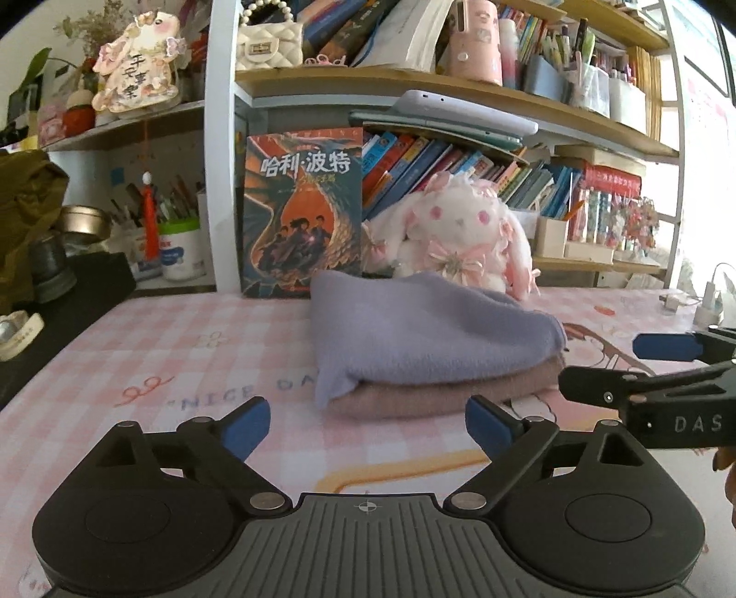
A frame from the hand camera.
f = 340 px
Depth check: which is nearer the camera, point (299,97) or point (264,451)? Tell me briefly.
It looks like point (264,451) is nearer.

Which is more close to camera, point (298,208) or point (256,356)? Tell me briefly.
Pretty sure it's point (256,356).

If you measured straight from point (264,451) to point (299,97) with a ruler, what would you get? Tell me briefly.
approx 0.545 m

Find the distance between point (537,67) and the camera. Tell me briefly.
Roughly 0.393 m from the viewpoint.

